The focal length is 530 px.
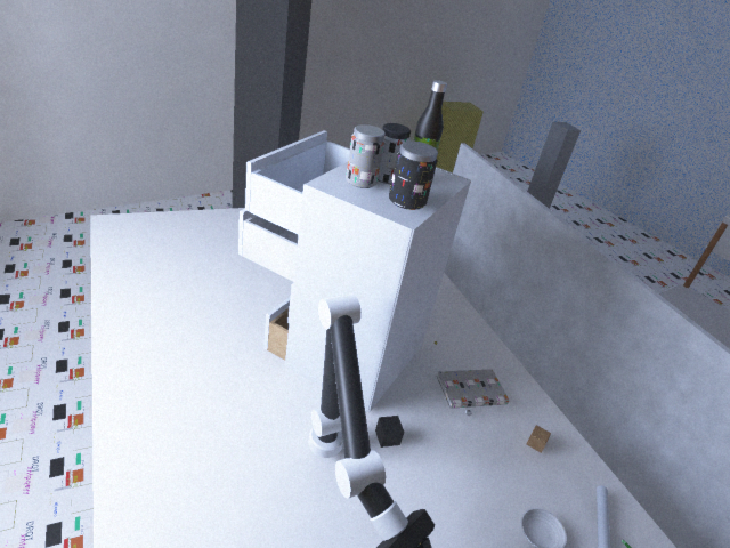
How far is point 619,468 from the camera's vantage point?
5.766 feet

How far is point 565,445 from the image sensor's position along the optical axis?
140.2 centimetres

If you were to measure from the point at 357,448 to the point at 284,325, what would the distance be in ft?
2.105

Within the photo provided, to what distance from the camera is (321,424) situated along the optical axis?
1.192 m

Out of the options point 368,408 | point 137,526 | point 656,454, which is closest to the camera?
point 137,526

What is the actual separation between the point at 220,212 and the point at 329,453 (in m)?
1.176

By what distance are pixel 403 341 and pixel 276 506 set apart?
1.645 feet

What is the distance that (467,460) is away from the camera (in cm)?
131.3

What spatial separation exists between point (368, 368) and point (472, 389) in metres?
0.357

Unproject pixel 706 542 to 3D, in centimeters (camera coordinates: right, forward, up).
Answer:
(96.7, 150.4, -76.0)

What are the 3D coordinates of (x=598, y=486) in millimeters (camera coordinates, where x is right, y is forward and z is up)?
(566, 1289, -516)

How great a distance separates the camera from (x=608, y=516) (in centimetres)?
122.2

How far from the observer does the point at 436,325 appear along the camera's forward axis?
172.7 cm

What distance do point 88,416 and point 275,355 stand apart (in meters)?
0.998

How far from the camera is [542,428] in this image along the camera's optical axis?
4.534ft

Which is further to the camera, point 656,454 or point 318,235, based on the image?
point 656,454

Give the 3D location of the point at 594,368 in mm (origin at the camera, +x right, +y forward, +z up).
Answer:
(784, 1813, -321)

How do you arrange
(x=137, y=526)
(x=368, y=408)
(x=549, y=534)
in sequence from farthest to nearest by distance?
(x=368, y=408) → (x=549, y=534) → (x=137, y=526)

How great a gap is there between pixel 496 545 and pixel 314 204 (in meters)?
0.836

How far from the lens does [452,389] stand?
4.850 ft

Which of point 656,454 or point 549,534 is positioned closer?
point 549,534

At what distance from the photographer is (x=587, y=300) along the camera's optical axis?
1811 millimetres

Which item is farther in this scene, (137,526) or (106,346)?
(106,346)
